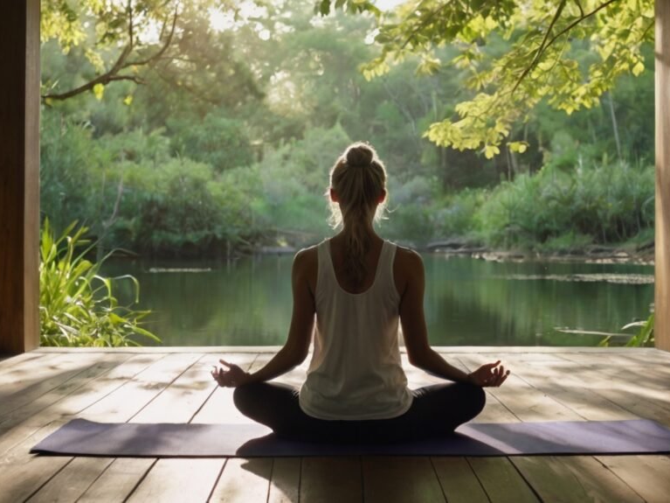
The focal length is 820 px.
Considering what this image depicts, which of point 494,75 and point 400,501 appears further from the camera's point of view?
point 494,75

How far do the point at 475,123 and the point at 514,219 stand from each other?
976 cm

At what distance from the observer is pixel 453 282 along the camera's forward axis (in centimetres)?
1202

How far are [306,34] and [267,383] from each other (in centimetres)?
1788

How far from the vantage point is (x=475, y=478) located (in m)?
1.88

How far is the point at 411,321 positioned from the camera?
2.06 meters

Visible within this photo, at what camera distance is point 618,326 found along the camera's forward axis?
8347mm

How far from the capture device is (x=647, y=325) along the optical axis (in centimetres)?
495

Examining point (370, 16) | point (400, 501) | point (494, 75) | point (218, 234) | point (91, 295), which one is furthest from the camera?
point (370, 16)

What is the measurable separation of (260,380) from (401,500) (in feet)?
1.88

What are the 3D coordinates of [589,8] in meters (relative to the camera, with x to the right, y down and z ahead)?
(2.19, -2.09, 7.11)

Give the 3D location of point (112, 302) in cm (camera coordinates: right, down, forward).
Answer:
(-150, 34, 549)

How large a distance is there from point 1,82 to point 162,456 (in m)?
2.45

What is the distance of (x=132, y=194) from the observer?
1590 centimetres

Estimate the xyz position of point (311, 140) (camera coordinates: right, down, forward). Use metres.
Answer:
(-0.53, -2.50, 18.52)

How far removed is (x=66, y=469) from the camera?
1944mm

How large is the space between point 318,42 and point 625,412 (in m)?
17.7

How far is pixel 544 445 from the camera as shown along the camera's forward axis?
2.16 metres

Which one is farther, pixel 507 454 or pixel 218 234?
pixel 218 234

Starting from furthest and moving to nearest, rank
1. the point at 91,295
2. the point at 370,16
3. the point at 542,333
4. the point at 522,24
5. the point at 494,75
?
the point at 370,16
the point at 522,24
the point at 542,333
the point at 494,75
the point at 91,295

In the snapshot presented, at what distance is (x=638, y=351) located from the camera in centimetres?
396

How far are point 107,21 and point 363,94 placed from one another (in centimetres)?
1300

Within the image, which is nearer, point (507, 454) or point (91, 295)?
point (507, 454)
